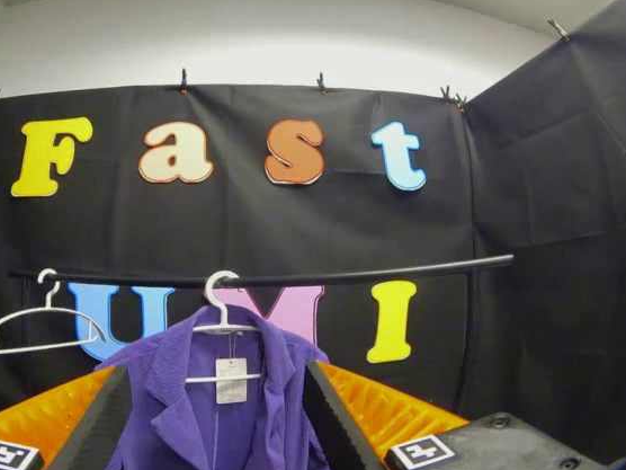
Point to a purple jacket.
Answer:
[211, 454]

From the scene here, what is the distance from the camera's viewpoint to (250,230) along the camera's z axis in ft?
3.271

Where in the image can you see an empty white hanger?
(42, 325)

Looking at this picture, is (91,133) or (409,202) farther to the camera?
(409,202)

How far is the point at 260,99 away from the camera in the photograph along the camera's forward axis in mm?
1107

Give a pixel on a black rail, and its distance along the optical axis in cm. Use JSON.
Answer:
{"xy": [368, 276], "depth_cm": 46.5}

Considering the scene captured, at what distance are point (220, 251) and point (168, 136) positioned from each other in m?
0.430

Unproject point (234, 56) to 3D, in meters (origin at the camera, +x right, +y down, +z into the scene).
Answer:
(-0.326, -0.956, 1.487)

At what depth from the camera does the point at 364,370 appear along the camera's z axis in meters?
1.009

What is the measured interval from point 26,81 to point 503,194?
7.313 ft

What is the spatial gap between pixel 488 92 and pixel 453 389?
122.0cm

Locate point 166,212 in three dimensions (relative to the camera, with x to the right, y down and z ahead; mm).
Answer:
(-406, -69, 938)

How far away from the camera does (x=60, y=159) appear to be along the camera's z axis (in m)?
0.860

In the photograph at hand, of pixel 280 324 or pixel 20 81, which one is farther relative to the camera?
pixel 20 81

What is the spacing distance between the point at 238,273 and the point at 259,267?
0.202ft

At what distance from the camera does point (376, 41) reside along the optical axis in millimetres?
1677

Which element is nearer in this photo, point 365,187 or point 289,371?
point 289,371

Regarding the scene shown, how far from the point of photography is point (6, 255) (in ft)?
2.489

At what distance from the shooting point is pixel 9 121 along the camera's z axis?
82.1 cm

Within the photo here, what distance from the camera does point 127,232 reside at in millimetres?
895
